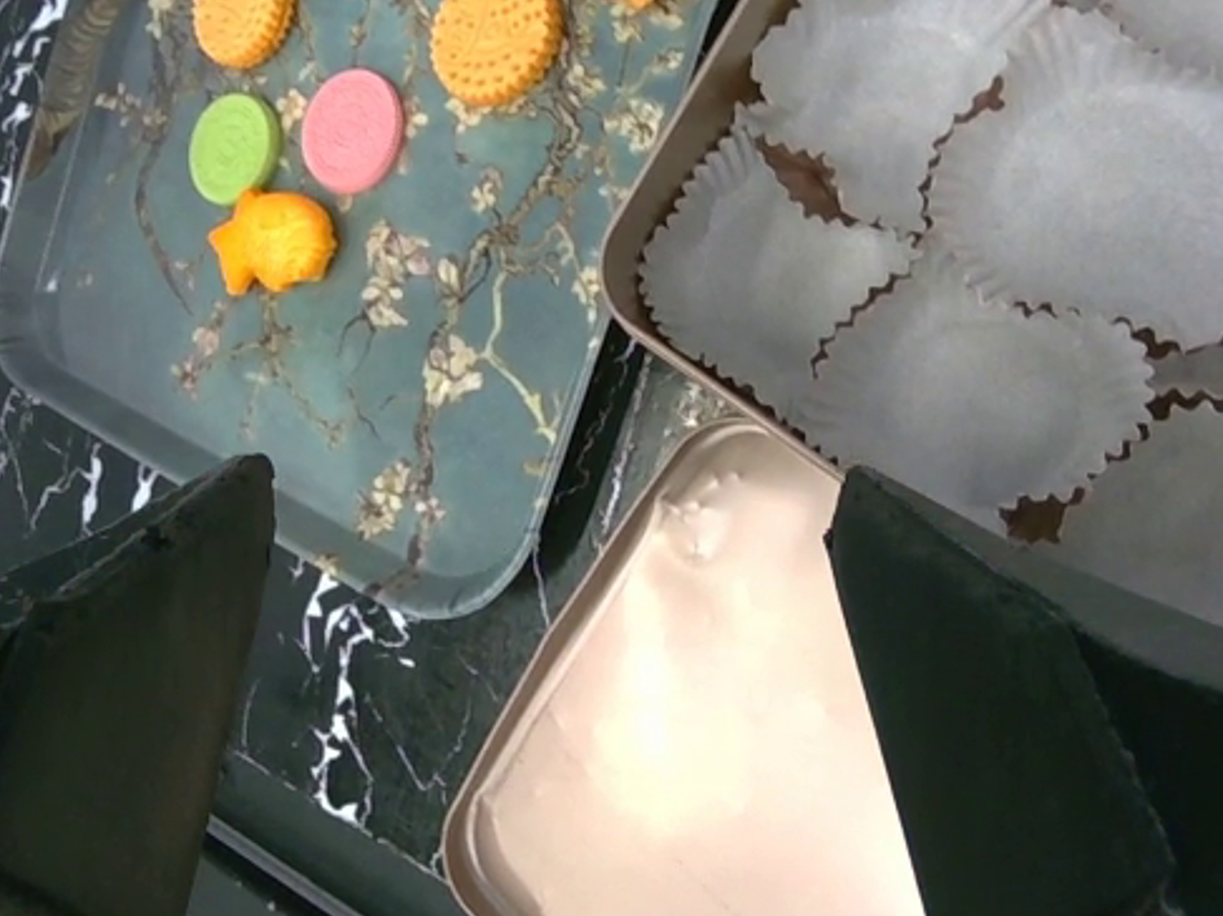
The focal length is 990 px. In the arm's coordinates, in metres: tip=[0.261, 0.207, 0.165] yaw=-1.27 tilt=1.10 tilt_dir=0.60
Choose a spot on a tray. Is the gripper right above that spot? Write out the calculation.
Tray: pixel (497, 426)
Going straight down, the gripper lands at: (818, 491)
Error right in the picture ≈ -0.105 m
Error up in the picture ≈ 0.023 m
Picture right, in the arm's axes = (cos(yaw), sin(yaw)) = (cos(-1.27), sin(-1.27)) = (0.296, -0.955)
Picture up, in the arm's axes = (-sin(yaw), cos(yaw)) = (0.955, 0.296)
Move = error right * picture right + error up * picture up = -0.105 * (0.296, -0.955) + 0.023 * (0.955, 0.296) = (-0.009, 0.107) m
Target = tip + move = (0.261, 0.207) + (-0.009, 0.107) = (0.252, 0.314) m
Distance to move = sqrt((-0.009)^2 + 0.107^2) = 0.107 m
Lined up (within 0.02 m)? 0.107 >= 0.02, so no
